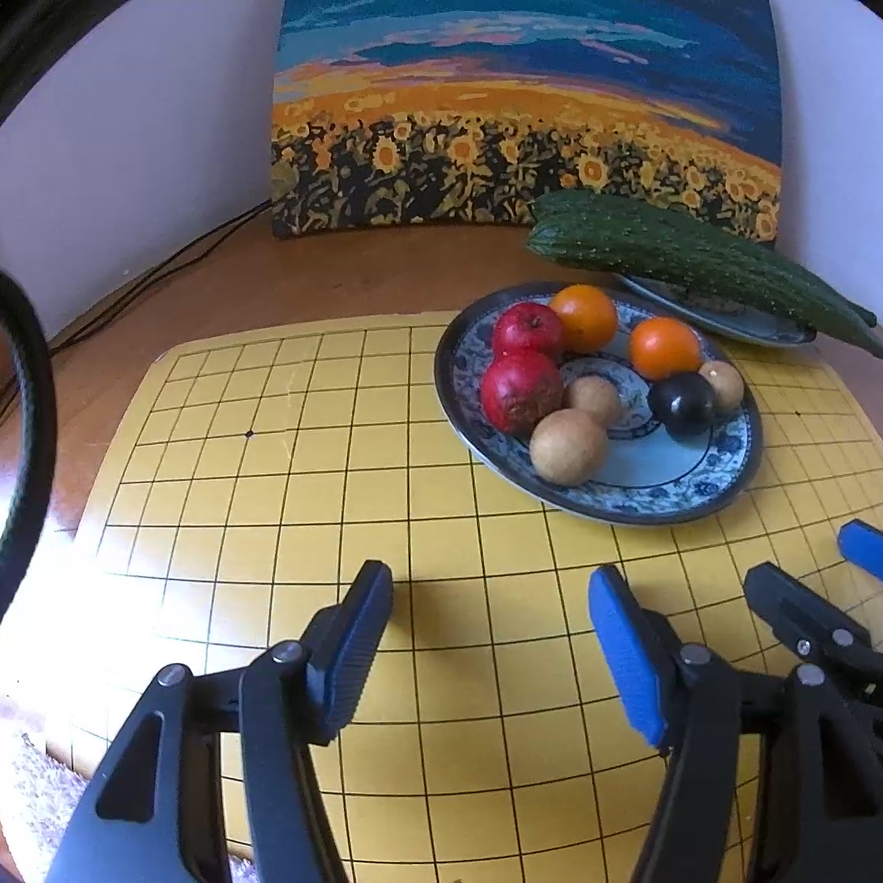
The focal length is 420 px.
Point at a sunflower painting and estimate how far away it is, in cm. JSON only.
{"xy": [435, 109], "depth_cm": 24.6}
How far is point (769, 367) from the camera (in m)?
0.216
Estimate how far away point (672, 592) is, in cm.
12.9
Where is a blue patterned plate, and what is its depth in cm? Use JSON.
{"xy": [654, 479], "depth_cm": 15.2}
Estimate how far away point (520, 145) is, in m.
0.270
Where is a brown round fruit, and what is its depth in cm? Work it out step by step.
Position in the image: (567, 449)
Edges: (540, 475), (594, 420)
Apparent size = sqrt((594 - 540)**2 + (475 - 420)**2) = 77 px
Real size ~ 2.6 cm
Depth = focal length * real size / apparent size = 420 * 2.6 / 77 = 14.2 cm
